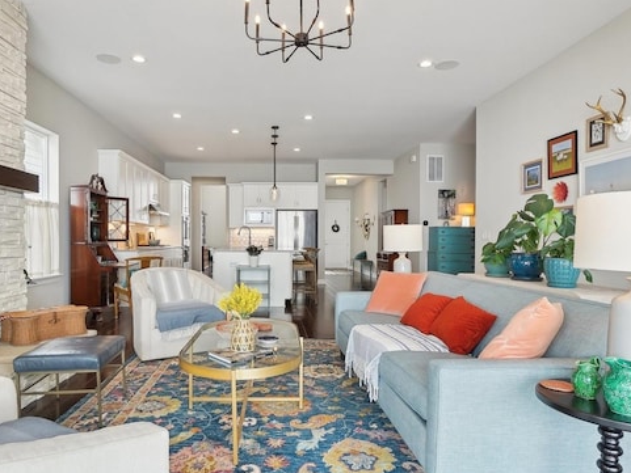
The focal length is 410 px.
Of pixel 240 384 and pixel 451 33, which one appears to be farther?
pixel 451 33

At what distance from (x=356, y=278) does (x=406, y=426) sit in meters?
9.23

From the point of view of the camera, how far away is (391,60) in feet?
14.9

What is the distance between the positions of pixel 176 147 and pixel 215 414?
6.89 metres

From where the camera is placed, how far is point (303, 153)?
910cm

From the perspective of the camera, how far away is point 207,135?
7.41 meters

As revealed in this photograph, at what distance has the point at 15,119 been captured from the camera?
3.22m

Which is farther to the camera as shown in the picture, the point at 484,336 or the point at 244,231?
the point at 244,231

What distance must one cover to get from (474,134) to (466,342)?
6076 mm

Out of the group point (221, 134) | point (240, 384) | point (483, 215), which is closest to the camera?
point (240, 384)

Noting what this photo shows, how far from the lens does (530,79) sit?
5.09 m

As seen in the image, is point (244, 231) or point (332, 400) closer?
point (332, 400)

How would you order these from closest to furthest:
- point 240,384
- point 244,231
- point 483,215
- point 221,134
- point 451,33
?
point 240,384, point 451,33, point 483,215, point 221,134, point 244,231

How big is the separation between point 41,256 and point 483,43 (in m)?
5.33

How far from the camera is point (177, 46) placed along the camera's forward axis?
4.05m

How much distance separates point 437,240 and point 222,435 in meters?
6.43

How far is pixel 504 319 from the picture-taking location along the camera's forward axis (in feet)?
8.02

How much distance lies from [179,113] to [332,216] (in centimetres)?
868

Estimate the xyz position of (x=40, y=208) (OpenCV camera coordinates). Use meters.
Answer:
(-3.23, -0.32, 4.56)

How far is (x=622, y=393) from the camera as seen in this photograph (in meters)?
1.29

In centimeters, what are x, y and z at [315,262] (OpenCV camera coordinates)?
(-2, 56, 846)

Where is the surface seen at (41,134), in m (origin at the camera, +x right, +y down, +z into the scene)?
(-3.26, -1.21, 4.65)

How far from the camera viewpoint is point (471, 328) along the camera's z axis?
2475 millimetres
